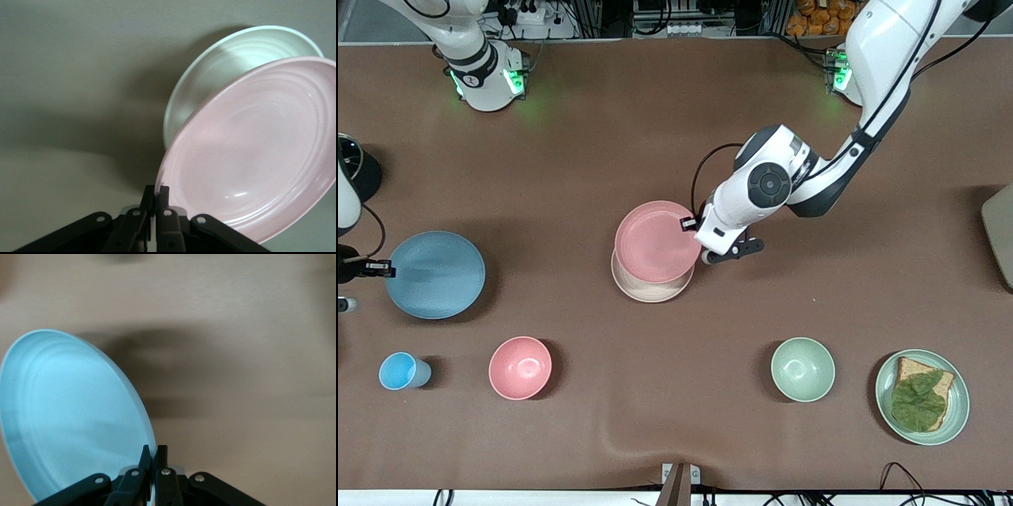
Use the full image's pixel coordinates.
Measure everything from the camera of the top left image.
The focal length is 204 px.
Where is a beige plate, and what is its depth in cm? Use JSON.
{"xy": [231, 63], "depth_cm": 20.1}
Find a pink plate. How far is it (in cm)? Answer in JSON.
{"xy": [258, 152], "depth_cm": 19.2}
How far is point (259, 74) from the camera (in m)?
0.144
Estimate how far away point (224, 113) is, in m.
0.161
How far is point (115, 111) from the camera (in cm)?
21.0
